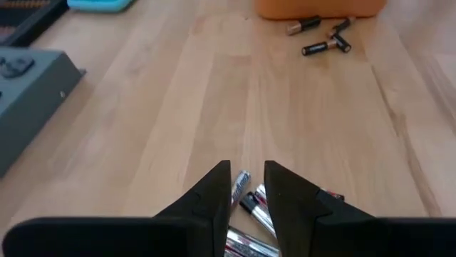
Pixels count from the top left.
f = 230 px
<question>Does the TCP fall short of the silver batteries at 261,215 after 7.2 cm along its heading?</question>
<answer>No.</answer>
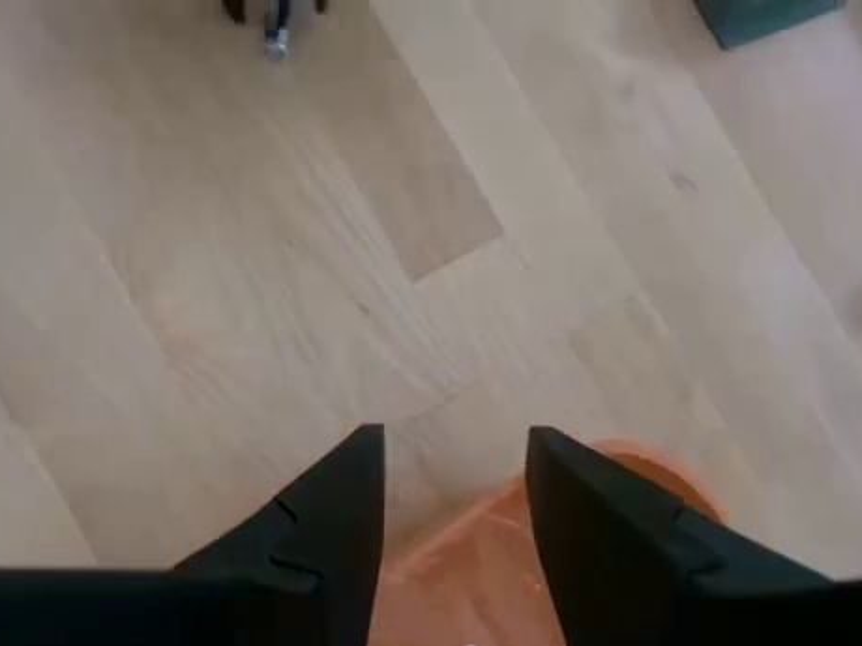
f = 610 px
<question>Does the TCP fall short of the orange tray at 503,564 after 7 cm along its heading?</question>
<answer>Yes.</answer>
